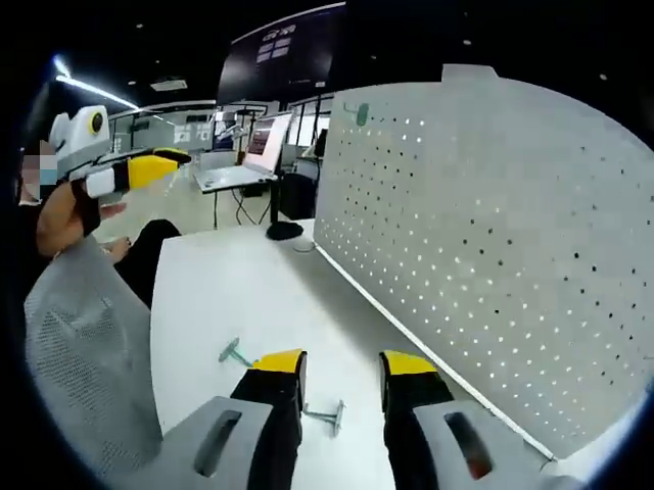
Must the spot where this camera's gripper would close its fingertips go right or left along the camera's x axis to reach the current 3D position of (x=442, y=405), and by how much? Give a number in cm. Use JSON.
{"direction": "right", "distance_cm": 2.4}

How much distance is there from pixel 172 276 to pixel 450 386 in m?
0.515

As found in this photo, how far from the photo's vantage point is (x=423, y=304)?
283mm

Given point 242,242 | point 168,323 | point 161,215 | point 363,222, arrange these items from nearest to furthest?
1. point 168,323
2. point 363,222
3. point 242,242
4. point 161,215

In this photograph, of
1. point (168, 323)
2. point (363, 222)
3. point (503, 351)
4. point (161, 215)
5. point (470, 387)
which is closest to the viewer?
point (503, 351)

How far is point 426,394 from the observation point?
0.063 metres

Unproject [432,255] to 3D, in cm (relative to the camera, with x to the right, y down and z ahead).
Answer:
(12.1, 0.7, 26.2)

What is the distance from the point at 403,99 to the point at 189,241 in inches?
21.67

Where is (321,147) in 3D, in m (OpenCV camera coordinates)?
(-0.240, -1.383, 2.661)

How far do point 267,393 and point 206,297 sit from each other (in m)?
0.316

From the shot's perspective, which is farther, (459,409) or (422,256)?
(422,256)

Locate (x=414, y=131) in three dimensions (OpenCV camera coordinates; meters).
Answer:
(0.101, -0.161, 0.247)

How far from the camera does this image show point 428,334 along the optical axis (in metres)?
0.279

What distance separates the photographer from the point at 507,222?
0.172 meters

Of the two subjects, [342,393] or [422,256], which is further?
[422,256]

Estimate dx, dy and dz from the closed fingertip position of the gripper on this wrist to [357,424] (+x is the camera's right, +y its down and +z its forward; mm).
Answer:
(8, 137, 53)

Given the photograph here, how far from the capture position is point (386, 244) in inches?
12.96

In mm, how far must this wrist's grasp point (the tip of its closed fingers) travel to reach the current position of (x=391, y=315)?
235

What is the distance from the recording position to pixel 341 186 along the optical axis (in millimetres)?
405

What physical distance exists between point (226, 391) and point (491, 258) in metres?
0.334

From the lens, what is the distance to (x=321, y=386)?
0.221 m

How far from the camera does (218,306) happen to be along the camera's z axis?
0.984ft

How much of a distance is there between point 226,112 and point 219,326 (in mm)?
5528

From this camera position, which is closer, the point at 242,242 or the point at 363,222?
the point at 363,222

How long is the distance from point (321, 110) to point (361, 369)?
18.162 ft

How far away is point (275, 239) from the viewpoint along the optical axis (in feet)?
1.743

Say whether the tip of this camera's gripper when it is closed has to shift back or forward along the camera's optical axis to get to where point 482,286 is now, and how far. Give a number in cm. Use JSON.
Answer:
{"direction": "forward", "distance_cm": 7.8}
